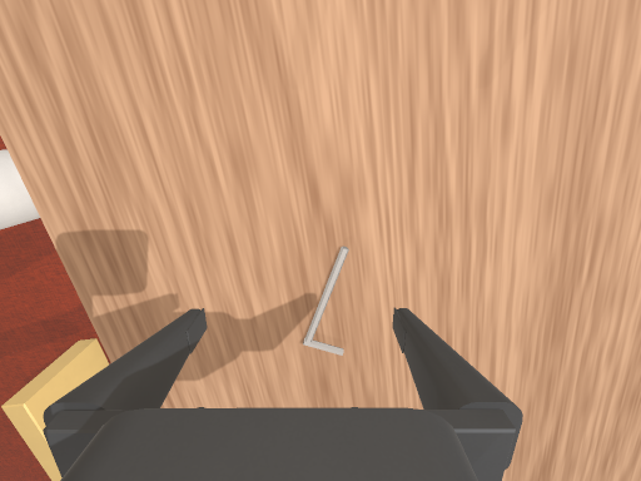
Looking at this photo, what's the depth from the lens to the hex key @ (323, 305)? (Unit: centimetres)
~19.2 cm
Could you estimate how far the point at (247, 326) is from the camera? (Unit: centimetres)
~20.3 cm
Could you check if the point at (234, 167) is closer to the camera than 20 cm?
yes
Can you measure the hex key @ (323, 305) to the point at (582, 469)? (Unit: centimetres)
~27.5 cm
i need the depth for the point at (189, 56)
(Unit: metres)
~0.148 m
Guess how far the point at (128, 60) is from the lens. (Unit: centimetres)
~14.9 cm
